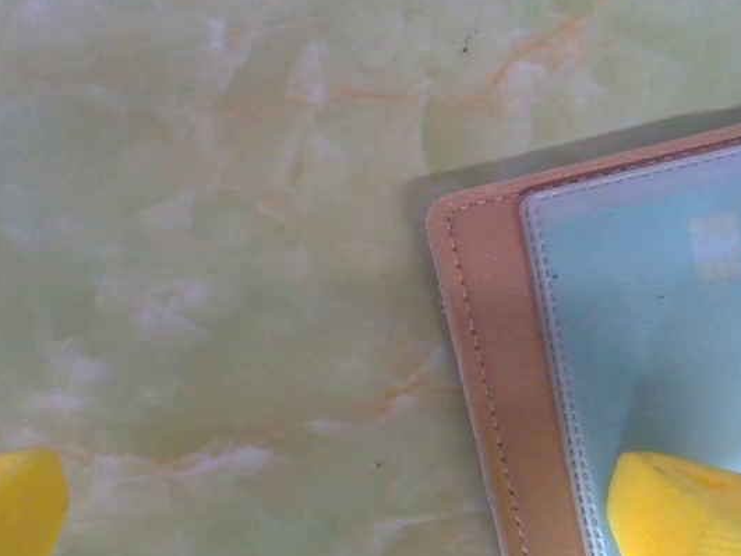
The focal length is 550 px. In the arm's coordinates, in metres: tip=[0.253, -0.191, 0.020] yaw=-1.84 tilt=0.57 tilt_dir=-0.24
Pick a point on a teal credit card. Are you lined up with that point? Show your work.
Teal credit card: pixel (653, 259)
Where the gripper would land: (336, 434)
Gap right in the picture ≈ 0.054 m
Gap up in the picture ≈ 0.033 m
Picture right, in the arm's axes = (cos(yaw), sin(yaw)) = (cos(-1.84), sin(-1.84)) = (-0.266, -0.964)
Picture up, in the arm's axes = (-sin(yaw), cos(yaw)) = (0.964, -0.266)
Move = gap right × picture right + gap up × picture up = 0.054 × (-0.266, -0.964) + 0.033 × (0.964, -0.266) = (0.017, -0.061) m
Target = tip + move = (0.253, -0.191) + (0.017, -0.061) = (0.270, -0.252) m
Distance to move = √(0.017² + (-0.061)²) = 0.063 m
Lined up (within 0.02 m)? 0.063 ≥ 0.02, so no
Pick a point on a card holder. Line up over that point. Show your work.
Card holder: pixel (489, 281)
Where the gripper would land: (336, 434)
Gap right in the picture ≈ 0.027 m
Gap up in the picture ≈ 0.028 m
Picture right, in the arm's axes = (cos(yaw), sin(yaw)) = (cos(-1.84), sin(-1.84)) = (-0.266, -0.964)
Picture up, in the arm's axes = (-sin(yaw), cos(yaw)) = (0.964, -0.266)
Move = gap right × picture right + gap up × picture up = 0.027 × (-0.266, -0.964) + 0.028 × (0.964, -0.266) = (0.020, -0.033) m
Target = tip + move = (0.253, -0.191) + (0.020, -0.033) = (0.273, -0.224) m
Distance to move = √(0.020² + (-0.033)²) = 0.039 m
Lined up to begin with (within 0.02 m)? 0.039 ≥ 0.02, so no
